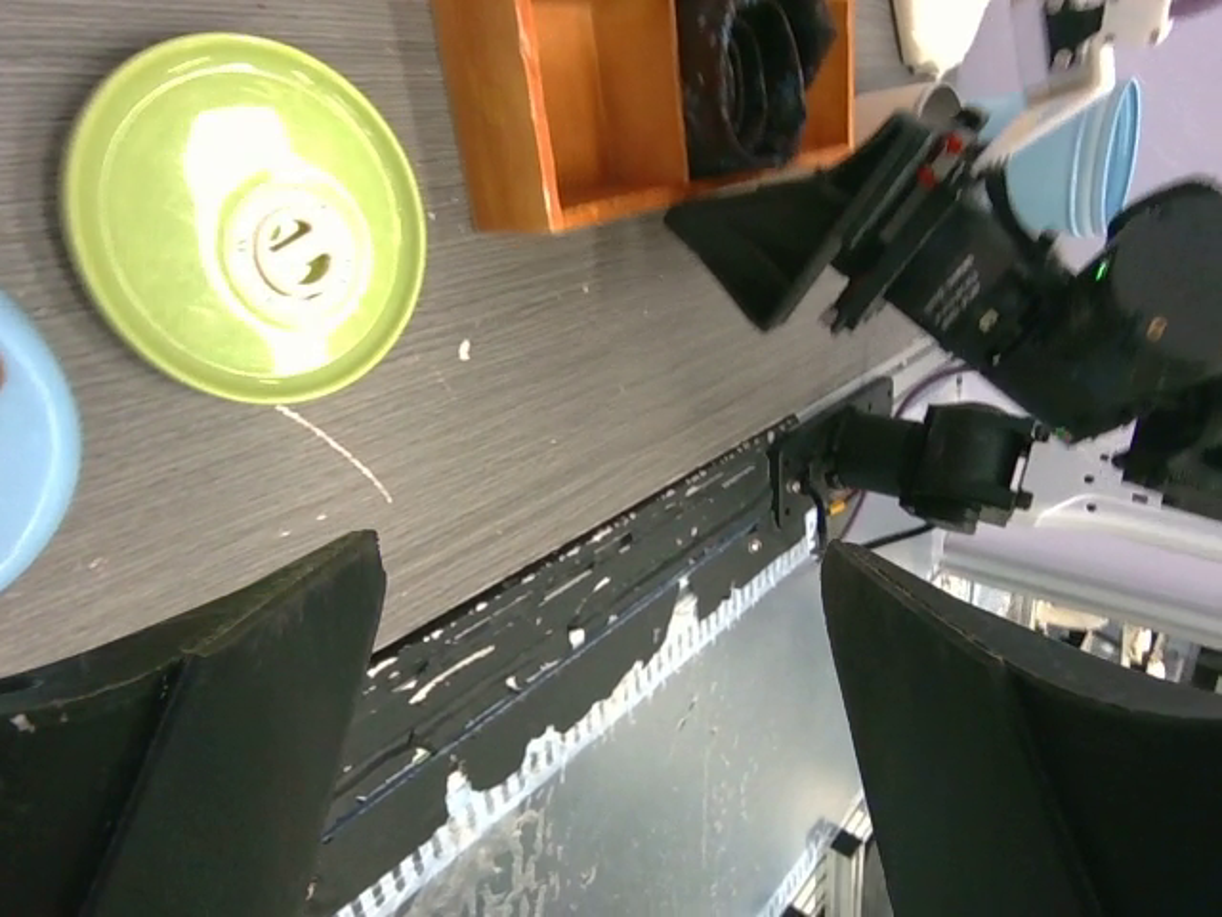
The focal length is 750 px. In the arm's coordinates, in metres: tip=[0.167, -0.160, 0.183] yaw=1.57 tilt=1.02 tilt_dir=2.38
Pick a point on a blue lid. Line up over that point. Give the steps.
Blue lid: at (41, 428)
Going straight down, the gripper lands at: (236, 436)
Error right in the image ≈ -0.060 m
Error up in the image ≈ 0.013 m
Image right, in the arm's axes = (cos(yaw), sin(yaw)) = (cos(1.57), sin(1.57)) = (0.001, 1.000)
Image up, in the arm's axes = (-sin(yaw), cos(yaw)) = (-1.000, 0.001)
Move = error right × image right + error up × image up = -0.060 × (0.001, 1.000) + 0.013 × (-1.000, 0.001) = (-0.013, -0.060) m
Target = tip + move = (0.167, -0.160) + (-0.013, -0.060) = (0.154, -0.220) m
Distance to move = √((-0.013)² + (-0.060)²) = 0.061 m
Lined up before the move (within 0.02 m)? 0.061 ≥ 0.02, so no
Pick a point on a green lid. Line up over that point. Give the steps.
Green lid: at (243, 214)
Going straight down, the gripper lands at: (236, 436)
Error right in the image ≈ 0.003 m
Error up in the image ≈ 0.074 m
Image right, in the arm's axes = (cos(yaw), sin(yaw)) = (cos(1.57), sin(1.57)) = (0.001, 1.000)
Image up, in the arm's axes = (-sin(yaw), cos(yaw)) = (-1.000, 0.001)
Move = error right × image right + error up × image up = 0.003 × (0.001, 1.000) + 0.074 × (-1.000, 0.001) = (-0.074, 0.003) m
Target = tip + move = (0.167, -0.160) + (-0.074, 0.003) = (0.093, -0.157) m
Distance to move = √((-0.074)² + 0.003²) = 0.074 m
Lined up before the move (within 0.02 m)? 0.074 ≥ 0.02, so no
